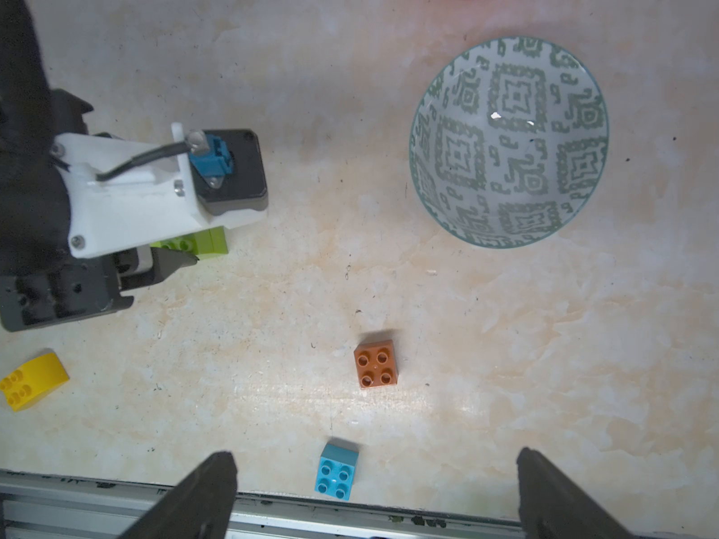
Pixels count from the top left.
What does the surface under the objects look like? It is a pale cream and beige surface with mottled, marble-like markings.
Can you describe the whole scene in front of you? I'm looking down at a pale, mottled surface with a patterned bowl and several small toy bricks spread out on it. A black and white robotic mechanism with a blue connector reaches in from the left, partly covering a green brick. A metal rail runs along the bottom, and two dark, blurry fingertips show at the lower edge.
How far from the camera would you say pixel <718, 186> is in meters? 0.201
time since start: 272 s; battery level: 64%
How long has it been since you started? It has been 272 seconds since I started.
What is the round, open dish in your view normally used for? Holding or serving food
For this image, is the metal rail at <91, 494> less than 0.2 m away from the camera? No.
